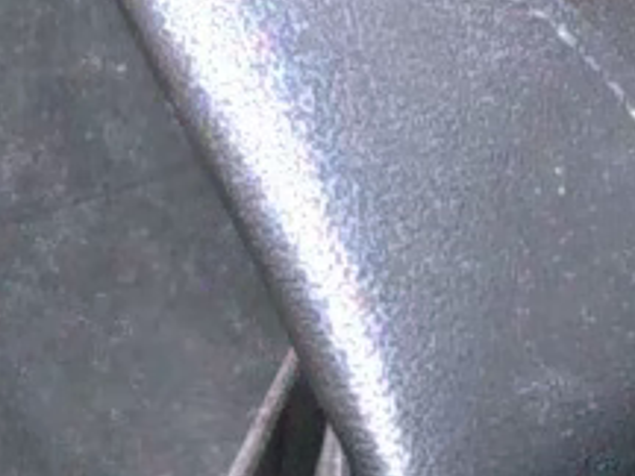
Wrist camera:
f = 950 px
**Camera distance of the point at <474, 309>?**
11.5 cm

**Let me check the distance from the black pouch @ <457, 262> to the point at <474, 309>.**
0.6 cm

**What's the straight distance from the point at <83, 151> over to the point at <554, 57>?**
5.9 cm

**Say the depth of the black pouch @ <457, 262>.**
11.4 cm

**the camera and the point at <554, 57> more than 6 cm apart?**
Yes

**Camera distance of the point at <177, 201>?**
12.4 cm

**What's the z-distance of the point at <624, 230> from the camera?**
12.1 cm

**Kindly provide the distance between the point at <177, 201> and the point at <489, 324>.**
4.2 cm

